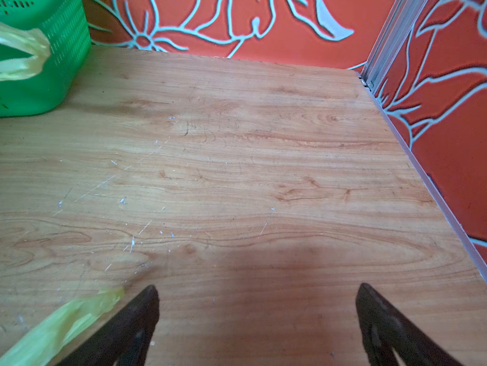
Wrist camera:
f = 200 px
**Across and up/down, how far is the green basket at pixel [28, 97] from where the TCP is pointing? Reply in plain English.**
25.3 cm left and 6.2 cm up to line up with the green basket.

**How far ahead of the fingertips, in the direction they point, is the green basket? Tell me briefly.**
17.1 cm along the approach axis.

